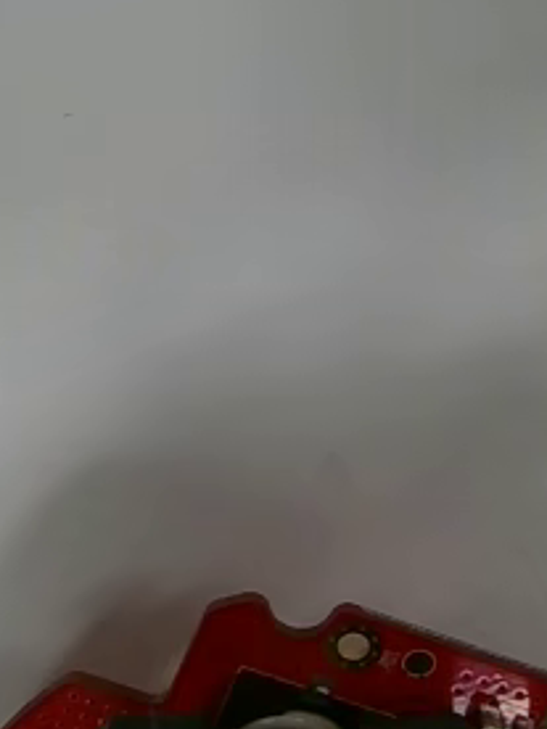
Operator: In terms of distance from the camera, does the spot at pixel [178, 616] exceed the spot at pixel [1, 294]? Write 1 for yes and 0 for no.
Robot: 1
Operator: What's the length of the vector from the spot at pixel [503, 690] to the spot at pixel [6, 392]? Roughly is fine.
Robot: Around 6 centimeters
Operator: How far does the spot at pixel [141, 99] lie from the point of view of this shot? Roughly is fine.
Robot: Around 10 centimeters
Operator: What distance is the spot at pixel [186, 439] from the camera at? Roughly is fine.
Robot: Around 12 centimeters
